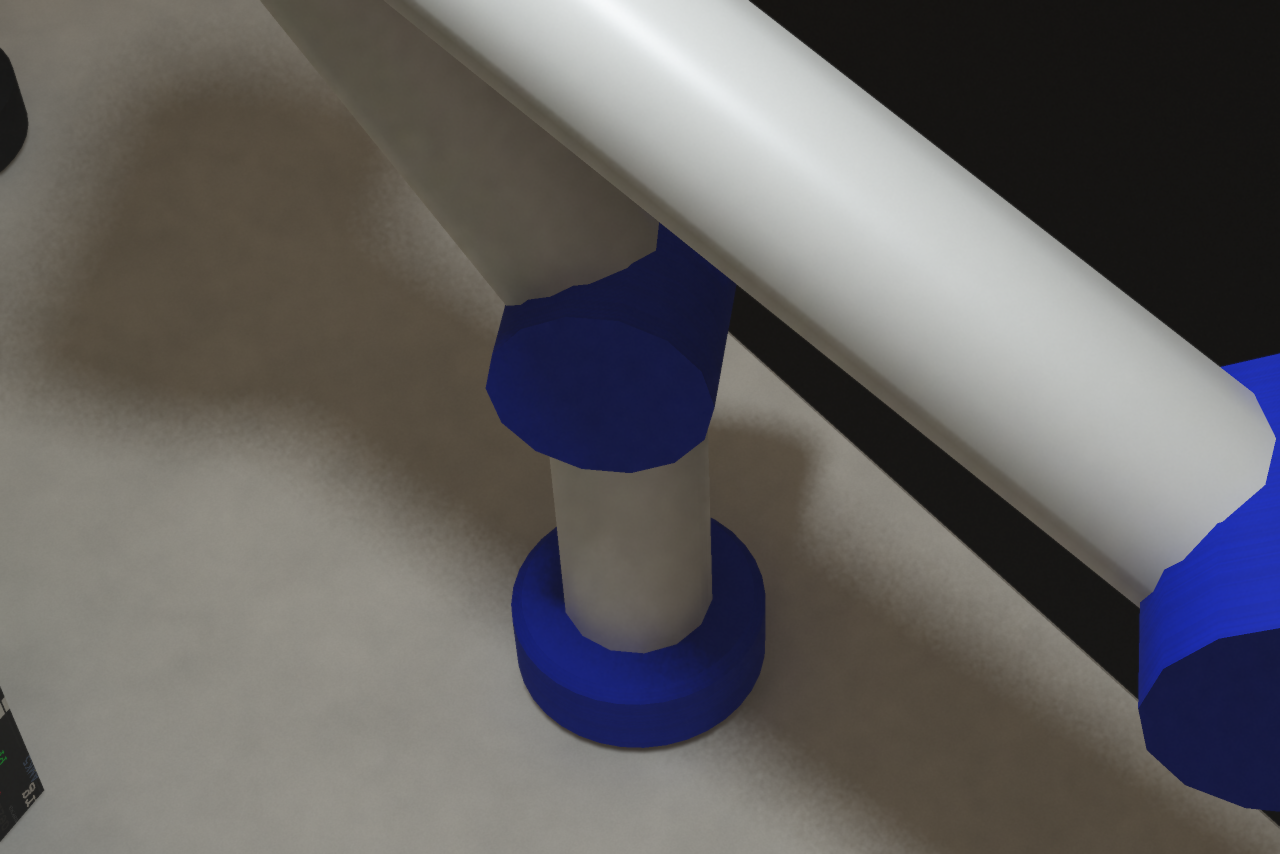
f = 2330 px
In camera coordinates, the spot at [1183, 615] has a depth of 0.491 m.
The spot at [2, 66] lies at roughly 1.050 m from the camera.
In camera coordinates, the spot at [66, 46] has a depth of 1.112 m.
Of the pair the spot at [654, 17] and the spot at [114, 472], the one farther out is the spot at [114, 472].
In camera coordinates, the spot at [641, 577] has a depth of 0.790 m.
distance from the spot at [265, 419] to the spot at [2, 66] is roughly 0.231 m
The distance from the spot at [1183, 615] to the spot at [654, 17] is 0.176 m.
